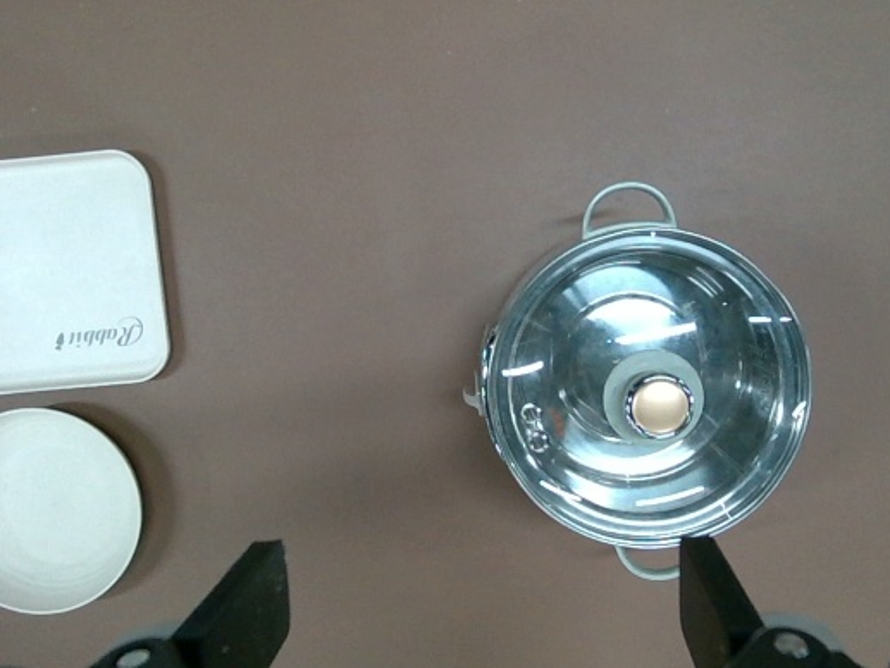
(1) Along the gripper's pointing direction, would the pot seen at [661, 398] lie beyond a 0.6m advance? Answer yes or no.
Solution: No
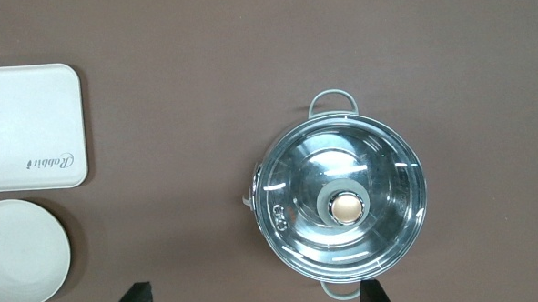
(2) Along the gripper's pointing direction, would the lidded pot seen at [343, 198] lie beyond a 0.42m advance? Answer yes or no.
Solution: No
